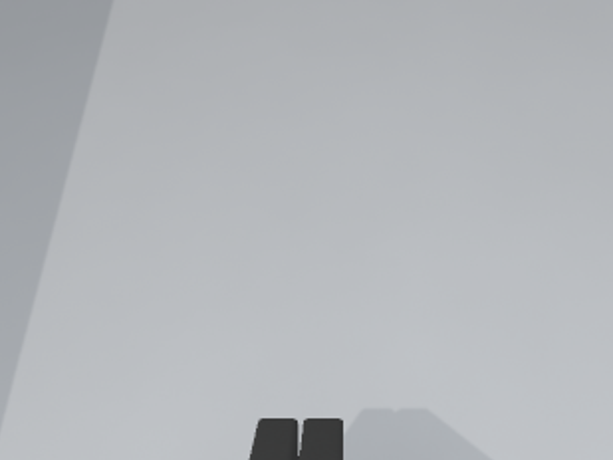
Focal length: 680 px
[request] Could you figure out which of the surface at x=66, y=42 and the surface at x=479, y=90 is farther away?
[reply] The surface at x=66, y=42
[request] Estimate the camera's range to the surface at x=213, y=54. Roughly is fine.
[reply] 24 cm
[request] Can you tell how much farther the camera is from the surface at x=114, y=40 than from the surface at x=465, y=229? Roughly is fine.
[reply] 7 cm
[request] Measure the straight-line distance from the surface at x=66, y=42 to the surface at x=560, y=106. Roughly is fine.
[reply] 17 cm
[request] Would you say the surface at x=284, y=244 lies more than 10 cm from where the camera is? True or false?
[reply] True
